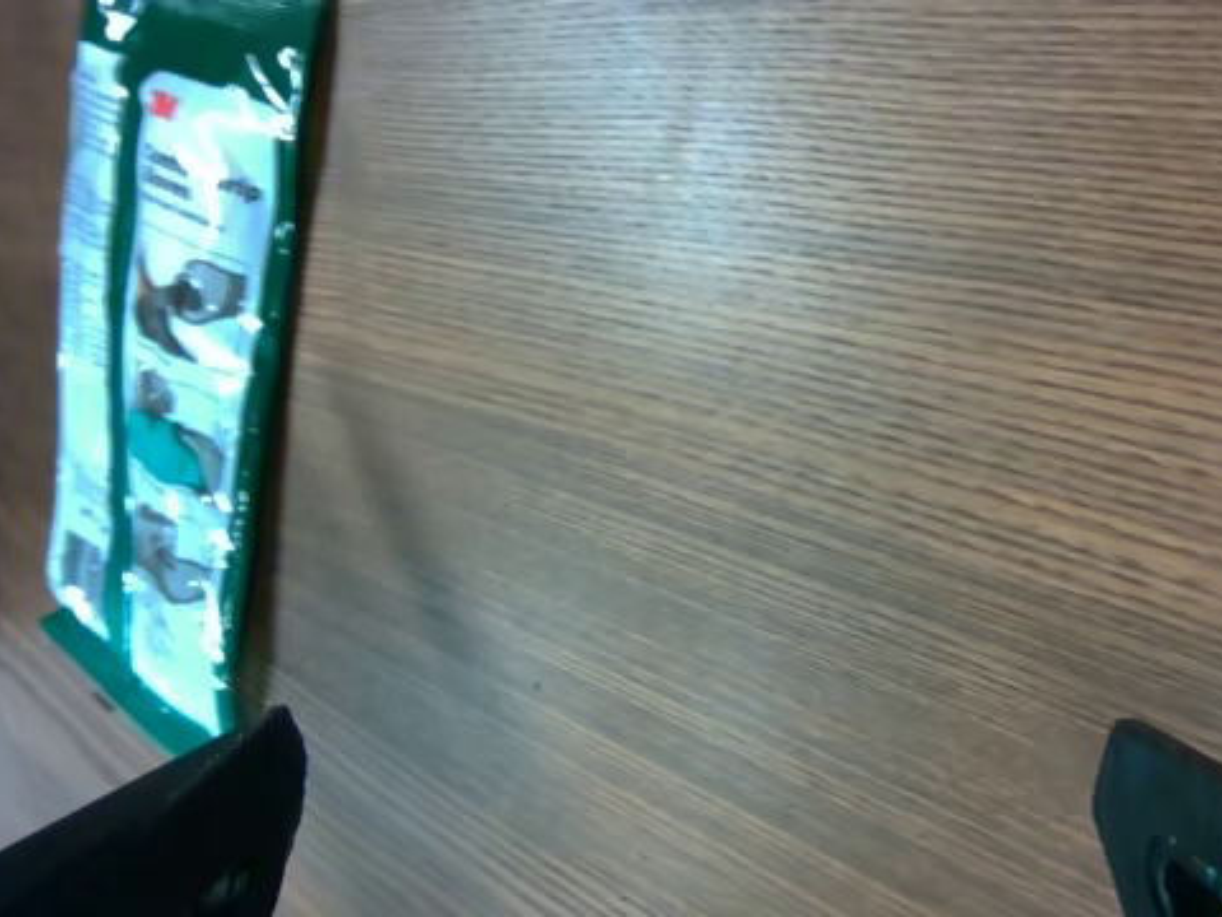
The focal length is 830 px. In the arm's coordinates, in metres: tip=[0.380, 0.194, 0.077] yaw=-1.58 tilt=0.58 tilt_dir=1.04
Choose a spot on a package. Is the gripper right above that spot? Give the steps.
Package: at (189, 64)
Where the gripper would land: (915, 569)
Gap right in the picture: about -0.227 m
Gap up in the picture: about 0.129 m
Picture right, in the arm's axes = (cos(yaw), sin(yaw)) = (cos(-1.58), sin(-1.58)) = (-0.009, -1.000)
Picture up, in the arm's axes = (-sin(yaw), cos(yaw)) = (1.000, -0.009)
Move = gap right * picture right + gap up * picture up = -0.227 * (-0.009, -1.000) + 0.129 * (1.000, -0.009) = (0.131, 0.226) m
Goal = tip + move = (0.380, 0.194) + (0.131, 0.226) = (0.511, 0.420) m
Distance to move = sqrt(0.131^2 + 0.226^2) = 0.261 m
Lined up (within 0.02 m)? 0.261 >= 0.02, so no
